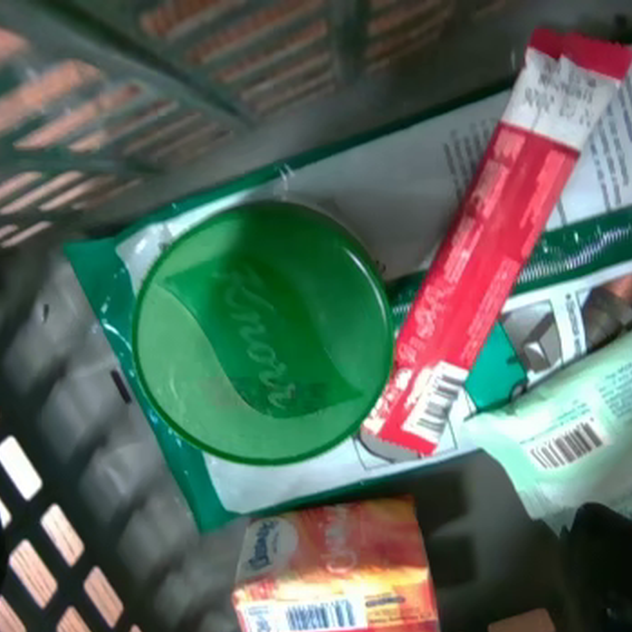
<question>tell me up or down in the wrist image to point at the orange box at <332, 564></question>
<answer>Down</answer>
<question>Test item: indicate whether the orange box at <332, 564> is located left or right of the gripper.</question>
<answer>Right</answer>
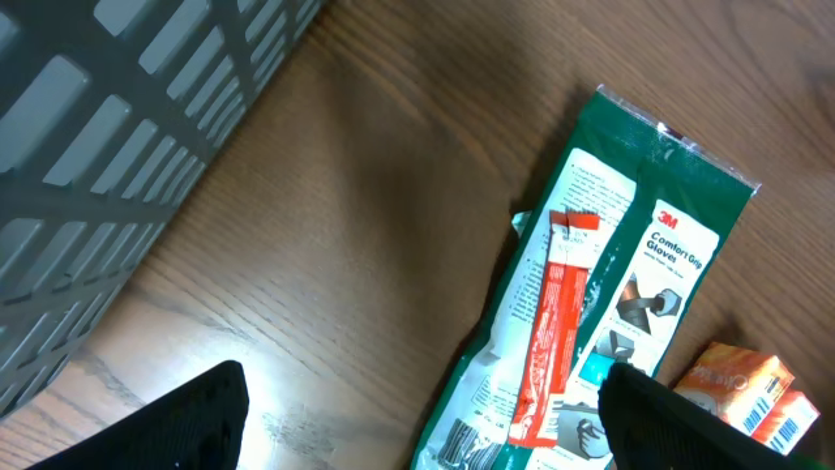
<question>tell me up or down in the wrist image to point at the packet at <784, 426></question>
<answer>Down</answer>
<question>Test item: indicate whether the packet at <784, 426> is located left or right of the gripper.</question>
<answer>Right</answer>
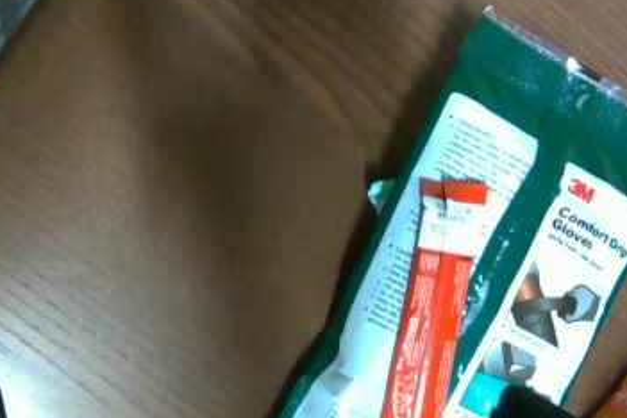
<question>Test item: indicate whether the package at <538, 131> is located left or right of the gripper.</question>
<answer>Right</answer>
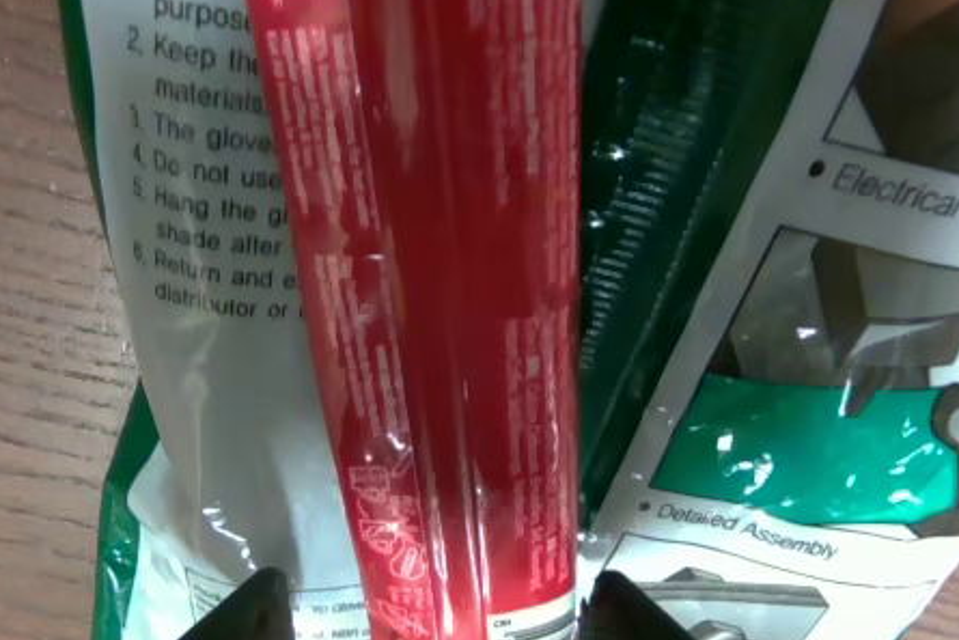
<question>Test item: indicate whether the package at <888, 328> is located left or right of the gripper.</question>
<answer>Right</answer>
